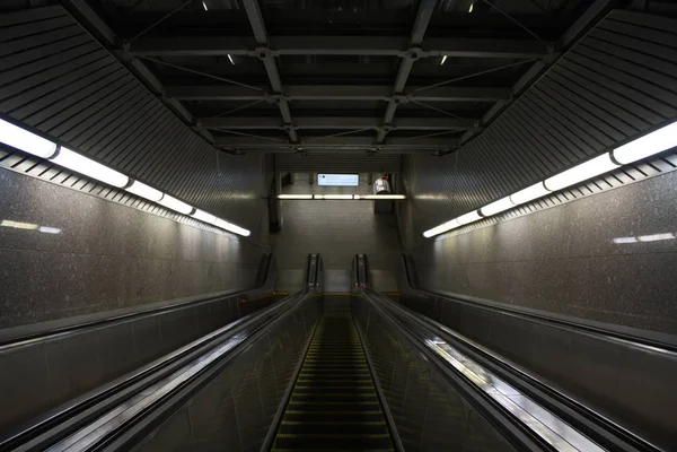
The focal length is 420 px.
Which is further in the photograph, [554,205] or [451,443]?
[554,205]

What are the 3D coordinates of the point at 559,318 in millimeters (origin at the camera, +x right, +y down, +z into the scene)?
(2781, 1159, 5266)

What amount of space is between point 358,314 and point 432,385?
8.86m

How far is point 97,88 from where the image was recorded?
4535mm

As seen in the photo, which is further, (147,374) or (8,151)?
(8,151)

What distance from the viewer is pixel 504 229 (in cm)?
750

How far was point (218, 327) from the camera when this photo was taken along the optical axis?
904 centimetres

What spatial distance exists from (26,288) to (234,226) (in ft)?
21.9

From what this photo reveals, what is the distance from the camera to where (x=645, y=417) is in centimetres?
318

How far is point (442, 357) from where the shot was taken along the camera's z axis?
293cm

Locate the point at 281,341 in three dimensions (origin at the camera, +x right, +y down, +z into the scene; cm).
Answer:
(-65, 131, 474)

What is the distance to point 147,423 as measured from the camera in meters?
1.63

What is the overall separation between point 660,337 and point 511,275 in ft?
11.5

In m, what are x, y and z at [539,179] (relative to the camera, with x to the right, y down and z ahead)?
(2.61, -0.61, 5.42)

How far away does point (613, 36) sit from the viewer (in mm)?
3672

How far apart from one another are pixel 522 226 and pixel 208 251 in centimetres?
676

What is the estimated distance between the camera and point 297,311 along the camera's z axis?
22.2 ft

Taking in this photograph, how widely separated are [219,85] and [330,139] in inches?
112

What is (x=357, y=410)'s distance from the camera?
14.5ft

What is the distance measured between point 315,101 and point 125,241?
12.1 feet

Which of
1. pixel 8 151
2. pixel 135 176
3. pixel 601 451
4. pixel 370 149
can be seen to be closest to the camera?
pixel 601 451

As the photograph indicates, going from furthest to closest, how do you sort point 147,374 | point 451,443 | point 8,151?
point 8,151 → point 147,374 → point 451,443

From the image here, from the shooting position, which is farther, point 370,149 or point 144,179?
point 370,149
